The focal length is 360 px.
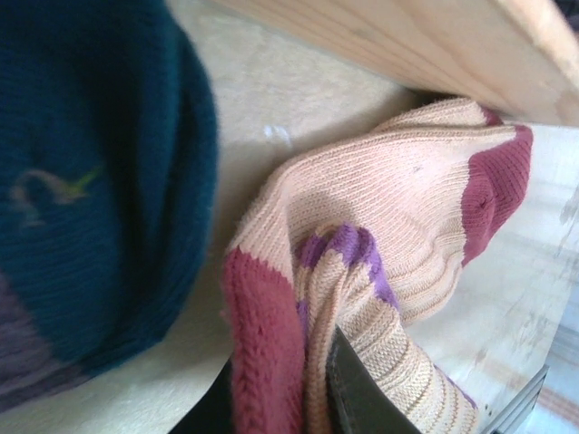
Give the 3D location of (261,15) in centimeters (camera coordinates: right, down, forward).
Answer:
(-0.6, -4.1, 7.2)

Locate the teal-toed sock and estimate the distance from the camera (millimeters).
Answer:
(99, 180), 49 millimeters

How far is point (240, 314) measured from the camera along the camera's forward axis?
0.062m

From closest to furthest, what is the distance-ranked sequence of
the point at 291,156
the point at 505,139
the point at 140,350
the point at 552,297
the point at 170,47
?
the point at 170,47, the point at 140,350, the point at 291,156, the point at 505,139, the point at 552,297

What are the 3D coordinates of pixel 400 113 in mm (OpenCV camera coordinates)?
(38, -35, 121)

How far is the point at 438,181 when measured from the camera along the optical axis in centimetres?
12.6

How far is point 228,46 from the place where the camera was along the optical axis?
75 mm

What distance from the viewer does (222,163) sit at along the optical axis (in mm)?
83

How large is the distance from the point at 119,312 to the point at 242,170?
0.042 m

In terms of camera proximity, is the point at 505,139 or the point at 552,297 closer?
the point at 505,139

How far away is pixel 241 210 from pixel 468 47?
60 mm

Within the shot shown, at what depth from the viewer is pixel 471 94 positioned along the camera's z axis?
0.354 ft

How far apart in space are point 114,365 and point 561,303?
56.6 cm

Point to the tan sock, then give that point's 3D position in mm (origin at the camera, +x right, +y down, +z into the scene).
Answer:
(398,235), at (36, 6, 118)

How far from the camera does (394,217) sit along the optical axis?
11.6 centimetres

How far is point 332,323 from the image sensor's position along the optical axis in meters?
0.077

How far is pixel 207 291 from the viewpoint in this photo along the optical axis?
90mm

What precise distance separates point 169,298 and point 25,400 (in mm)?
29

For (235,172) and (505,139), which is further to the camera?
(505,139)
